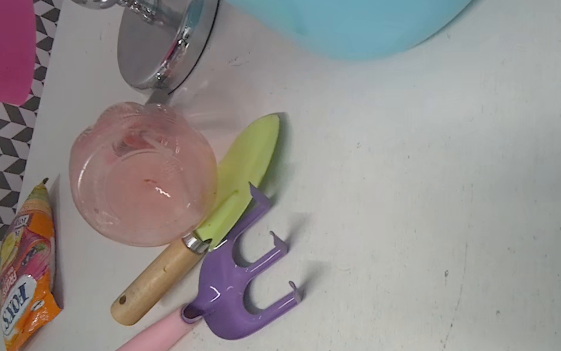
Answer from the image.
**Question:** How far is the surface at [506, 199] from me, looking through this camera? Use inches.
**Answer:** Maybe 6.3 in.

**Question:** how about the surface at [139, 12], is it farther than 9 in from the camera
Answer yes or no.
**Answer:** Yes.

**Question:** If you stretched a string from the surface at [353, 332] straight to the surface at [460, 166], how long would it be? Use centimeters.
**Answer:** roughly 9.8 cm

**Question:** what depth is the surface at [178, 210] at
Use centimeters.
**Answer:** 27.4 cm or so.

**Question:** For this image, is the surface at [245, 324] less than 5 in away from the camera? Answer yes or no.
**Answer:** No.

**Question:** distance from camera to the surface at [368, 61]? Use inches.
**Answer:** 9.2 in from the camera.

